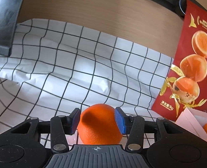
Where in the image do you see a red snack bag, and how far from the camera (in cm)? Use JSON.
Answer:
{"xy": [197, 70], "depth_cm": 26.8}

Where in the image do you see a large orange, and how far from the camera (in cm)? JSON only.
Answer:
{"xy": [100, 125], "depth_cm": 14.3}

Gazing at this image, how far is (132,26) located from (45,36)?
23.5cm

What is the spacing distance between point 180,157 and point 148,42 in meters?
0.34

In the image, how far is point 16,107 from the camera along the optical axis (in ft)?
0.64

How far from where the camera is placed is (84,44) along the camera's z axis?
32.3 centimetres

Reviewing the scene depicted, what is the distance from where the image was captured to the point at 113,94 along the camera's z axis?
0.971 feet

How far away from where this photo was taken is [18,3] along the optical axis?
0.15 meters

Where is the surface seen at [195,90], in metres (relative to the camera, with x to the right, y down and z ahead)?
(0.255, 0.020, 0.280)

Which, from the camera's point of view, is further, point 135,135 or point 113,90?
point 113,90

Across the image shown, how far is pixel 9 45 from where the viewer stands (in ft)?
0.56

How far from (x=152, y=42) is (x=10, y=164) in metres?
0.38

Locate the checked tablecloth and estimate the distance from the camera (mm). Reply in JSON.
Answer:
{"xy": [62, 70], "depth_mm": 282}

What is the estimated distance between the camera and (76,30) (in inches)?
12.10

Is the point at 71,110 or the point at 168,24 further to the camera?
the point at 168,24

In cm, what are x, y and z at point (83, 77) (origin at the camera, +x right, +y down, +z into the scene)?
(-4.4, -1.4, 28.5)

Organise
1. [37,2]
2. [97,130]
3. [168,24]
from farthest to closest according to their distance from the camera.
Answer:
[168,24], [37,2], [97,130]

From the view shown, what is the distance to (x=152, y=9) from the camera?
0.961ft

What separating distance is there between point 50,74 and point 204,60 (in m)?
0.39

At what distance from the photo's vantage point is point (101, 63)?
12.06 inches
